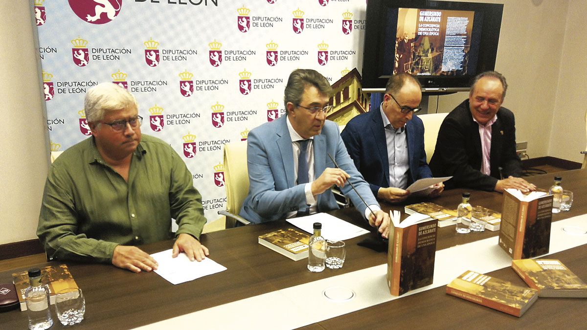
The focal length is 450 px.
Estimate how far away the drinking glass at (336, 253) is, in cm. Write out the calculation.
Edges: (335, 241), (335, 269)
Actual size ≈ 10.0 cm
Size in the image = 269 − 241 = 28 px
Distance from the camera = focal length × actual size / size in the image = 450 × 10.0 / 28 = 160.7 cm
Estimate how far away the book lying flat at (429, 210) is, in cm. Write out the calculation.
Edges: (404, 206), (456, 223)
Actual size ≈ 25.0 cm
Size in the image = √((456 − 404)² + (223 − 206)²) = 55 px
Distance from the camera = focal length × actual size / size in the image = 450 × 25.0 / 55 = 204.5 cm
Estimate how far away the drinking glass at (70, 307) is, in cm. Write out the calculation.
Edges: (70, 288), (69, 325)
Actual size ≈ 10.1 cm
Size in the image = √((70 − 69)² + (325 − 288)²) = 37 px
Distance from the camera = focal length × actual size / size in the image = 450 × 10.1 / 37 = 122.8 cm
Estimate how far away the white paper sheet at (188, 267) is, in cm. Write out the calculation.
Edges: (151, 254), (227, 268)
Actual size ≈ 26.6 cm
Size in the image = √((227 − 151)² + (268 − 254)²) = 77 px
Distance from the camera = focal length × actual size / size in the image = 450 × 26.6 / 77 = 155.5 cm
